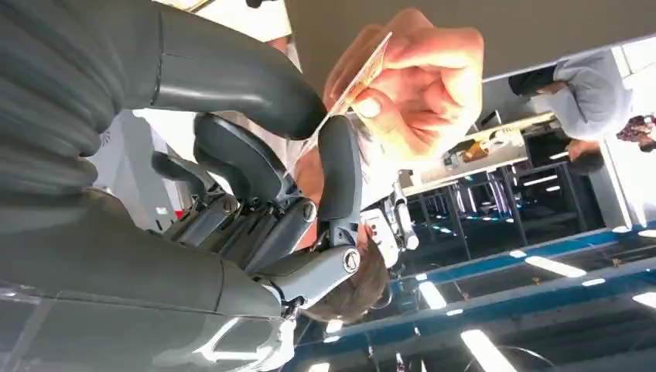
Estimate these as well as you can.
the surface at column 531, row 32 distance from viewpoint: 31 centimeters
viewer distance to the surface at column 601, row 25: 30 centimeters
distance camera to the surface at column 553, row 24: 31 centimeters
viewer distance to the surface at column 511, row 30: 31 centimeters
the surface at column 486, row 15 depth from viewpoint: 32 centimeters
